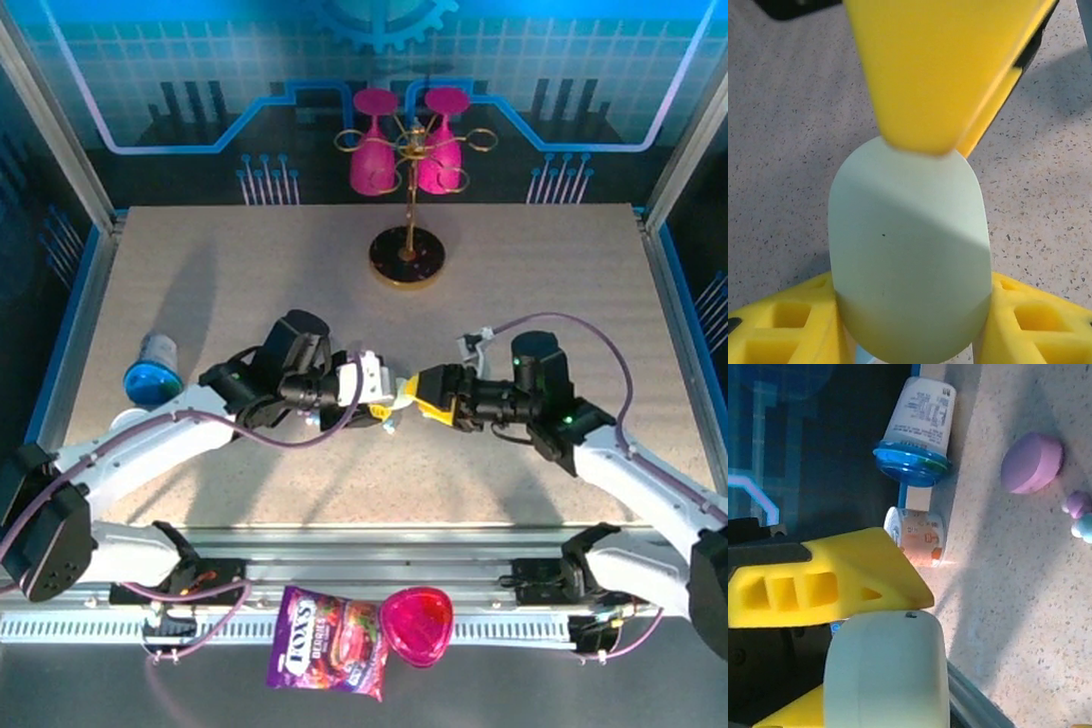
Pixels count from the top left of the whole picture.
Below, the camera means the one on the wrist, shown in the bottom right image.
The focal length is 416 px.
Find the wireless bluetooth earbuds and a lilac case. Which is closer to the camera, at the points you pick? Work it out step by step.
Wireless bluetooth earbuds: pixel (1077, 504), depth ≈ 29.1 cm
Lilac case: pixel (1031, 463), depth ≈ 32.1 cm
Comparison: 29.1 < 32.1
Closer to the camera: wireless bluetooth earbuds
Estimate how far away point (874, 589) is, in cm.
11.8
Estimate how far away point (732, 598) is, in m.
0.13
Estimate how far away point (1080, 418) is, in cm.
30.6
